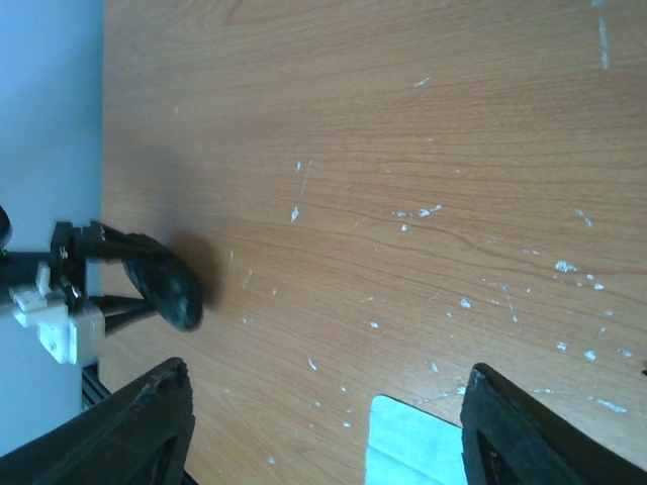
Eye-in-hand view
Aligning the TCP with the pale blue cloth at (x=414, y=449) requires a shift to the right.
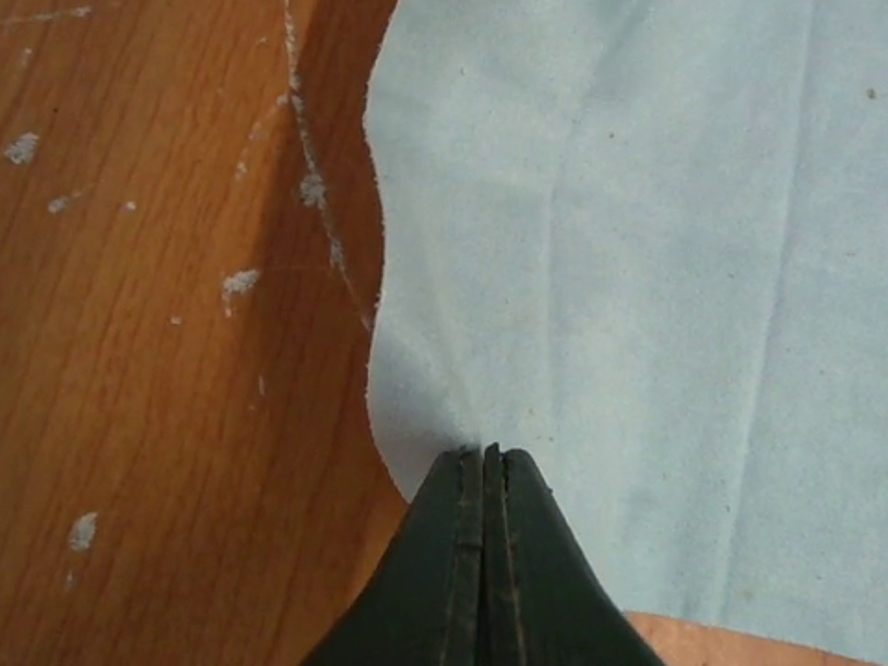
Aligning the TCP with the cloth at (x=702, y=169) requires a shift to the right.
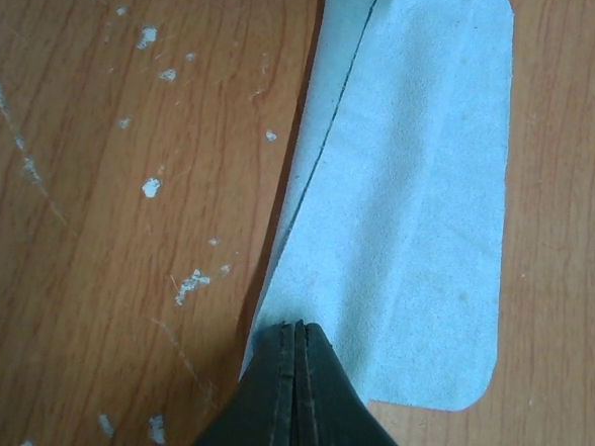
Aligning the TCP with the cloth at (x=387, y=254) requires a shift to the right.
